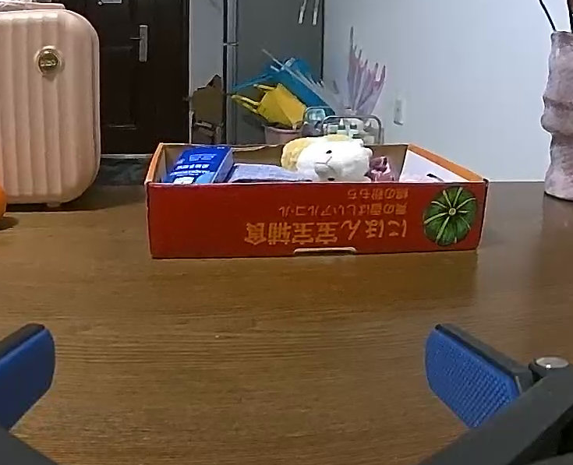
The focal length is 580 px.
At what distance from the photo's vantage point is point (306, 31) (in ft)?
10.387

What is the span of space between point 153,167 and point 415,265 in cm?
26.8

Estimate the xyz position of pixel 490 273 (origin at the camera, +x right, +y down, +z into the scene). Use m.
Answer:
(0.187, 0.040, 0.512)

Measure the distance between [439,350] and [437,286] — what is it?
1.168ft

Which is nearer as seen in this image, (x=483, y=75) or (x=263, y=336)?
(x=263, y=336)

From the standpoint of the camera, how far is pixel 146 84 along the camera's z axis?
4746mm

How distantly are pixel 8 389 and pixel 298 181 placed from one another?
0.459 m

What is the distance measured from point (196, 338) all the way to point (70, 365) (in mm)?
87

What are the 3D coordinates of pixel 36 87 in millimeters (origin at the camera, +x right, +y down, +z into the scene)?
(-283, -162, 605)

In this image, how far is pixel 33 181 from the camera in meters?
0.638

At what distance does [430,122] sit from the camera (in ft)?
6.054

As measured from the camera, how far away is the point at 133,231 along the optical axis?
1.951 ft

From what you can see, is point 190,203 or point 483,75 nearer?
point 190,203

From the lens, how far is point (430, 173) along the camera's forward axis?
0.687 metres

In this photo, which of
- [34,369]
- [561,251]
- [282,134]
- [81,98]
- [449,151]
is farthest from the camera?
[282,134]

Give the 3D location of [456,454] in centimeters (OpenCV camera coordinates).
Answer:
(2.3, 3.0, 7.2)

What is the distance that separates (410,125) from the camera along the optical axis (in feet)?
6.615

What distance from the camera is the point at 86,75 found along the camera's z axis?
0.625m

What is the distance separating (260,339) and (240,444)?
0.112 m

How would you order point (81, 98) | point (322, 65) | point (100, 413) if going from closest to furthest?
point (100, 413) → point (81, 98) → point (322, 65)

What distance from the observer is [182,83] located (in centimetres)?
480.4

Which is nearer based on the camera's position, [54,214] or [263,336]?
[263,336]

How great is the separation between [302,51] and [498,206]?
2.661 m
